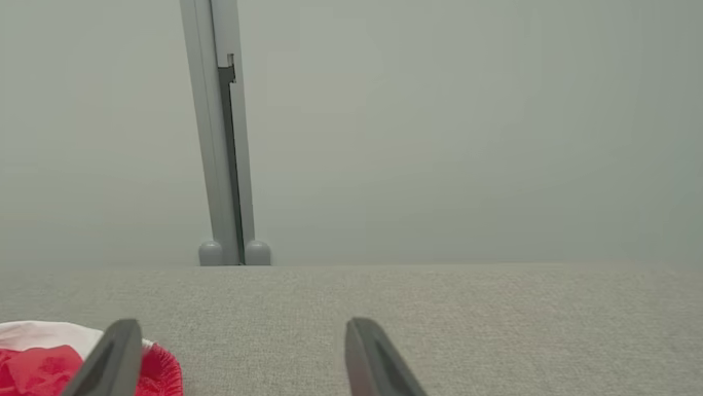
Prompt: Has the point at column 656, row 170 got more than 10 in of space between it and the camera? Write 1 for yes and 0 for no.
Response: 1

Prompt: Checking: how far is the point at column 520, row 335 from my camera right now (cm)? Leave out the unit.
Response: 34.5

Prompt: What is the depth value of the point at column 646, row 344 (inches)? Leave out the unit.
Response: 13.5

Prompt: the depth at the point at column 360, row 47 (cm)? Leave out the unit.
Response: 67.7

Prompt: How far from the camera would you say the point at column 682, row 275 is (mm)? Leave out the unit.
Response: 442

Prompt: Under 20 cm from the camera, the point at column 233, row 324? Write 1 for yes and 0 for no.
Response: 0

